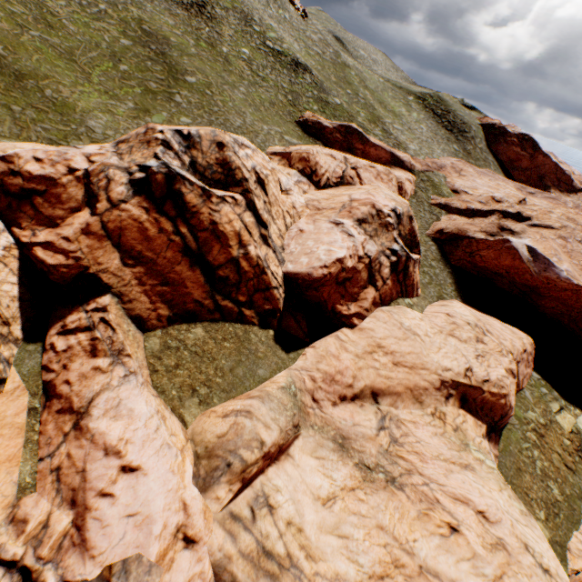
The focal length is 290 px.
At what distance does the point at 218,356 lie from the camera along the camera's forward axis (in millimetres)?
16906

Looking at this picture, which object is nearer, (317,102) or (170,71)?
(170,71)

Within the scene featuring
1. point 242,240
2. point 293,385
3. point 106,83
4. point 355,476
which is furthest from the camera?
point 106,83

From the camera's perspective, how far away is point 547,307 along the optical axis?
108ft

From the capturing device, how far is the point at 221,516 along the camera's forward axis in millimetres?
11688

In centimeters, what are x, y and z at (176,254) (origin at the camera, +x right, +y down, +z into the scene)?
(-640, -206, 1631)

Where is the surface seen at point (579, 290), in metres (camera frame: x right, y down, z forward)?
(28.94, -0.05, 29.17)

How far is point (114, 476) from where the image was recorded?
11359 millimetres

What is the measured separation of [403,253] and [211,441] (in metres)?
18.9

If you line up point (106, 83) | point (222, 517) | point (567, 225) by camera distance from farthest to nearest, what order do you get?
point (567, 225) → point (106, 83) → point (222, 517)

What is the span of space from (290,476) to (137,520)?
656 cm

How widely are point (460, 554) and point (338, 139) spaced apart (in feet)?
132

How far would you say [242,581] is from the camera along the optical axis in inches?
412

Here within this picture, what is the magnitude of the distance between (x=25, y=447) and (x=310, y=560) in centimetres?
1242

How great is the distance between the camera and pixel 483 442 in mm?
18203

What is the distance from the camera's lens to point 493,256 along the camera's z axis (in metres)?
31.0

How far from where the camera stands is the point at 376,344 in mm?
20047

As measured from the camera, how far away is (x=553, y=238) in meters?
34.4

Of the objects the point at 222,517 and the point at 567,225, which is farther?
the point at 567,225

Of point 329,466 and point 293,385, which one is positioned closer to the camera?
point 329,466

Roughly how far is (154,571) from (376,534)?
884cm

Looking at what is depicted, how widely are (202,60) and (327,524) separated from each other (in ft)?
146

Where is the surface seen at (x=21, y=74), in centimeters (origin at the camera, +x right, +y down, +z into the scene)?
(-1976, -1590, 2133)
